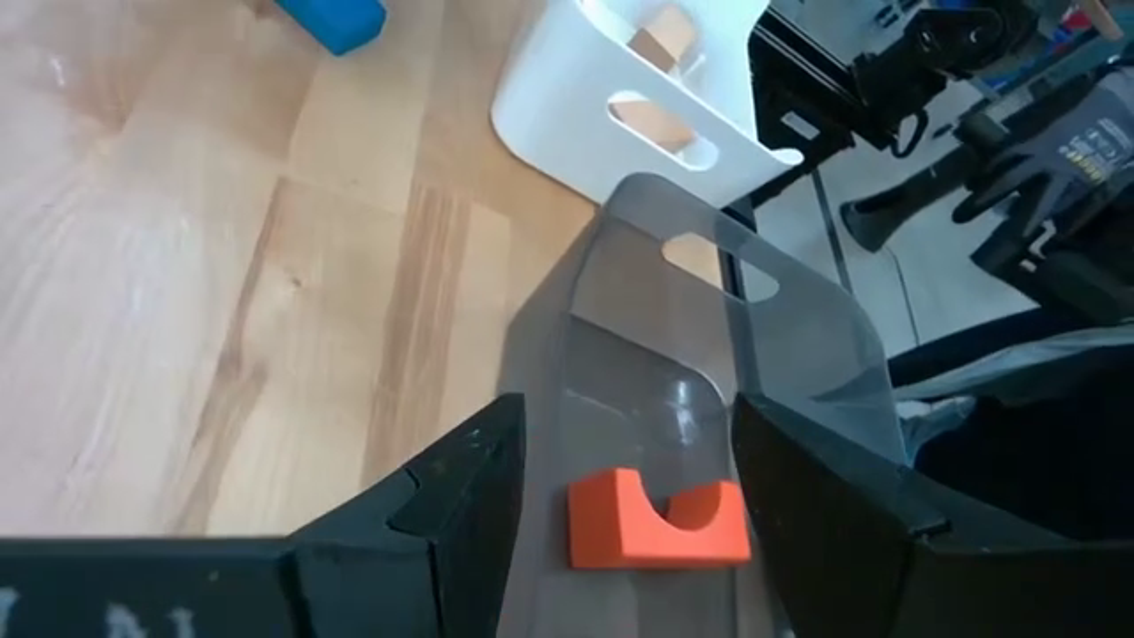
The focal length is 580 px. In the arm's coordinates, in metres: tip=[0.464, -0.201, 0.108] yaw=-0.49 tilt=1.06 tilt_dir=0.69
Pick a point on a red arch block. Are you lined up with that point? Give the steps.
Red arch block: pixel (656, 525)
Where the gripper would land if lowered vertically: (422, 532)
Offset right in the image ≈ 0.066 m
Offset up in the image ≈ 0.004 m
Image right, in the arm's axes = (cos(yaw), sin(yaw)) = (cos(-0.49), sin(-0.49)) = (0.882, -0.471)
Image up, in the arm's axes = (-sin(yaw), cos(yaw)) = (0.471, 0.882)
Move = offset right · image right + offset up · image up = 0.066 · (0.882, -0.471) + 0.004 · (0.471, 0.882) = (0.060, -0.028) m
Goal = tip + move = (0.464, -0.201) + (0.060, -0.028) = (0.524, -0.229) m
Distance to move = √(0.060² + (-0.028)²) = 0.066 m
Lined up (within 0.02 m)? 0.066 ≥ 0.02, so no
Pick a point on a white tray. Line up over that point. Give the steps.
White tray: pixel (585, 80)
Where the gripper would land if lowered vertically: (422, 532)
Offset right in the image ≈ 0.016 m
Offset up in the image ≈ 0.167 m
Image right, in the arm's axes = (cos(yaw), sin(yaw)) = (cos(-0.49), sin(-0.49)) = (0.882, -0.471)
Image up, in the arm's axes = (-sin(yaw), cos(yaw)) = (0.471, 0.882)
Move = offset right · image right + offset up · image up = 0.016 · (0.882, -0.471) + 0.167 · (0.471, 0.882) = (0.093, 0.140) m
Goal = tip + move = (0.464, -0.201) + (0.093, 0.140) = (0.557, -0.061) m
Distance to move = √(0.093² + 0.140²) = 0.168 m
Lined up before the move (within 0.02 m)? 0.168 ≥ 0.02, so no
